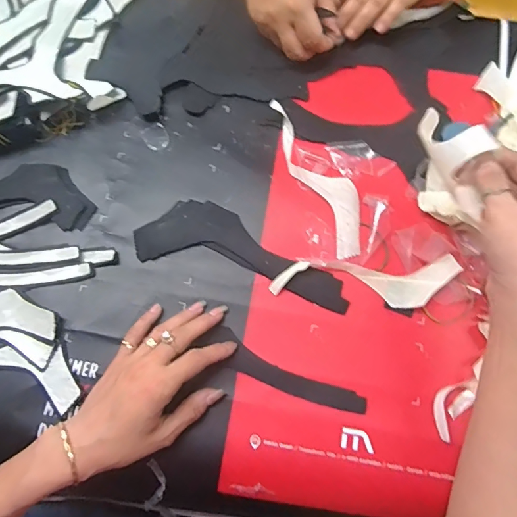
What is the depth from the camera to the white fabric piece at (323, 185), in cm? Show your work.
Opposite edges: (272, 99), (359, 254)
Real size parallel to the image plane: about 17.7 cm
Size in the image = sqrt((359 - 272)^2 + (254 - 99)^2) = 178 px
Focal length: about 440 px
Distance from the camera = focal length * real size / size in the image = 440 * 17.7 / 178 = 43.8 cm
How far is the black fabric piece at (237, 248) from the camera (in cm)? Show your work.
Opposite edges: (133, 231), (342, 286)
Real size parallel to the image plane: about 20.4 cm
Size in the image = sqrt((342 - 133)^2 + (286 - 231)^2) = 216 px
Distance from the camera = focal length * real size / size in the image = 440 * 20.4 / 216 = 41.6 cm
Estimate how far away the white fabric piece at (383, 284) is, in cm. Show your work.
Opposite edges: (269, 285), (457, 275)
Real size parallel to the image plane: about 17.3 cm
Size in the image = sqrt((457 - 269)^2 + (285 - 275)^2) = 188 px
Distance from the camera = focal length * real size / size in the image = 440 * 17.3 / 188 = 40.5 cm
